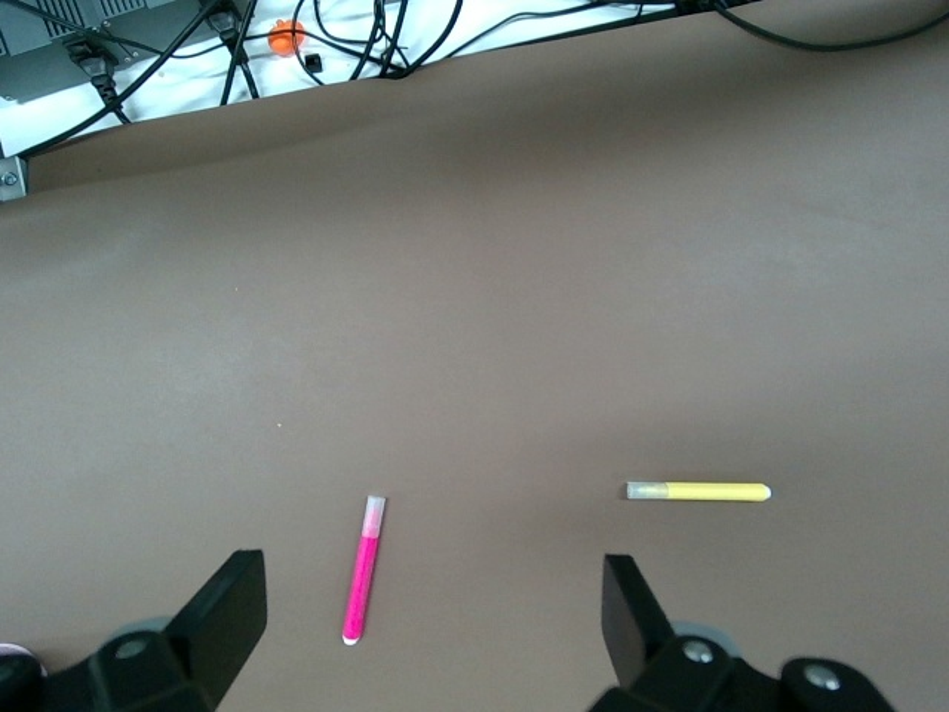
**If someone meant to list the yellow pen located at (697,491) and the magenta pen located at (361,589) from right to left but mistakenly went left to right, which would they name first, the magenta pen located at (361,589) or the yellow pen located at (697,491)?**
the magenta pen

**A sideways reach starts at the yellow pen located at (697,491) and ends at the magenta pen located at (361,589). Which image direction is that, right or left?**
left

